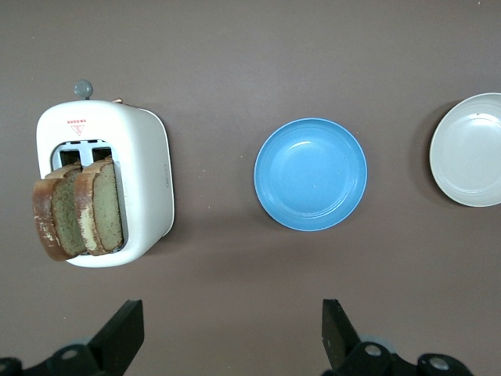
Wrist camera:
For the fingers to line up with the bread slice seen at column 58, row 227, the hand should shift 206 mm left.
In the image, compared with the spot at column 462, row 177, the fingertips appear lower.
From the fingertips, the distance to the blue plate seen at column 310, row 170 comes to 411 mm.
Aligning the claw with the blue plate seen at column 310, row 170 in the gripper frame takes 113 mm right and 66 mm up.
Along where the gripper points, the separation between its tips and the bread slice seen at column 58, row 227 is 171 mm.
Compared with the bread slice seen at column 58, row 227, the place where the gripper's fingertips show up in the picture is lower.
